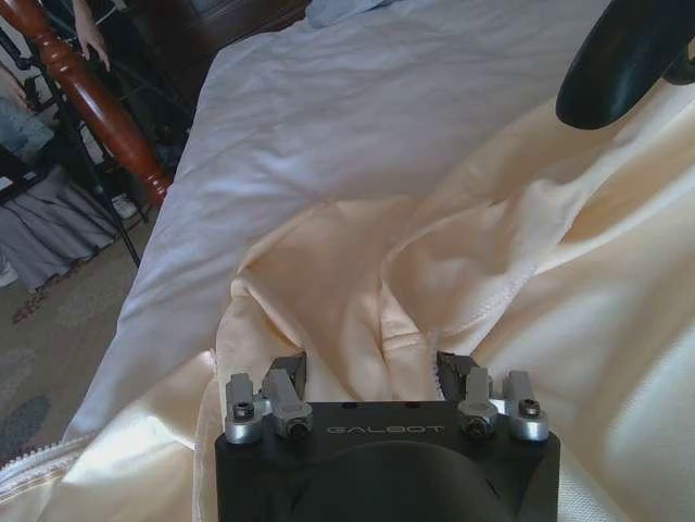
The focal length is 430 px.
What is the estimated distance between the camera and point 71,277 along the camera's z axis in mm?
2235

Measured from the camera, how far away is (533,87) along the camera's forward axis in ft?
1.426

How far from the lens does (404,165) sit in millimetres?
423

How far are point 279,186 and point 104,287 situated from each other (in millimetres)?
1835

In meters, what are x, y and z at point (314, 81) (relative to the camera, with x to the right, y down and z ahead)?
(-0.061, -0.325, 0.747)

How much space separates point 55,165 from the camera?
7.476 ft

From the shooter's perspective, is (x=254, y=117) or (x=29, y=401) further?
(x=29, y=401)

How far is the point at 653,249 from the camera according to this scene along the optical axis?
24.7cm

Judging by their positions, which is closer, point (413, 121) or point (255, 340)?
point (255, 340)

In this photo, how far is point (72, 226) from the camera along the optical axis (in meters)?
2.232

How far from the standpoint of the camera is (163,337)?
0.355 meters

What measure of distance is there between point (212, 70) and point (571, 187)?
1229 millimetres

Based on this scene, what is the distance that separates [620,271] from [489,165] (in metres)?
0.110

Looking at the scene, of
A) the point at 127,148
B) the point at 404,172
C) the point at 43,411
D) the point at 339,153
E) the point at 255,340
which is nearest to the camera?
the point at 255,340

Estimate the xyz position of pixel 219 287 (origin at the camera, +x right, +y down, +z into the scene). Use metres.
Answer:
(-0.114, 0.018, 0.378)

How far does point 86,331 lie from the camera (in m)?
1.751

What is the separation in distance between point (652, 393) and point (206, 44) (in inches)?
116.57
